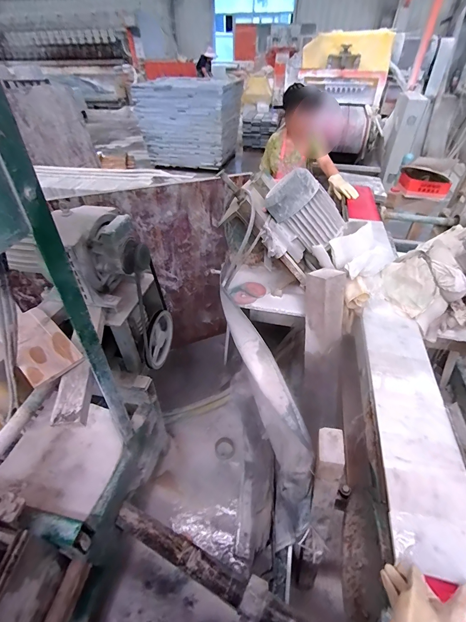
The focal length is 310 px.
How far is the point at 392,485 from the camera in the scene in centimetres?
55.2

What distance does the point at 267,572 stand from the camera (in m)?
0.91

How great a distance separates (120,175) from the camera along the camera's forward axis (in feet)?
5.29

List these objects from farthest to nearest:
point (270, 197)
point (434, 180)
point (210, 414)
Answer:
point (434, 180) > point (210, 414) > point (270, 197)

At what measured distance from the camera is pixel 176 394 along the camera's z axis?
5.352 ft

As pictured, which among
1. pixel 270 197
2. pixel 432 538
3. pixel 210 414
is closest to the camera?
pixel 432 538

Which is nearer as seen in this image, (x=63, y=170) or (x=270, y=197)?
(x=270, y=197)

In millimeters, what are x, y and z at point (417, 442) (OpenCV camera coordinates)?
(367, 261, 608)

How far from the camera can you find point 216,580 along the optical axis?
76.6 centimetres

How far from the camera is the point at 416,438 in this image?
0.61m

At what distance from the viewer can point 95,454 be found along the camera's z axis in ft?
3.06

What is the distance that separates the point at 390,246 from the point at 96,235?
3.508ft

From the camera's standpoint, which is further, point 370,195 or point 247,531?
point 370,195

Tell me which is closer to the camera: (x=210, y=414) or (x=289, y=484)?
(x=289, y=484)

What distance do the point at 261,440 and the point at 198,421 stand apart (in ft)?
1.03

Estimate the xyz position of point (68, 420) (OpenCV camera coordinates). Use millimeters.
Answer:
(-367, 244, 679)

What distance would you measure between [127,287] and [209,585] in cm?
86.5

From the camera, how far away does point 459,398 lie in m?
1.45

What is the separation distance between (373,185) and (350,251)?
4.518 feet

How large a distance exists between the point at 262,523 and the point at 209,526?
0.789ft

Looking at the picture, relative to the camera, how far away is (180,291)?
1.50 metres

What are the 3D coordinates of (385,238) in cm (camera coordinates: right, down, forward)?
(62.4, -29.6, 125.1)

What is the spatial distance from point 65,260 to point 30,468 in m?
0.71
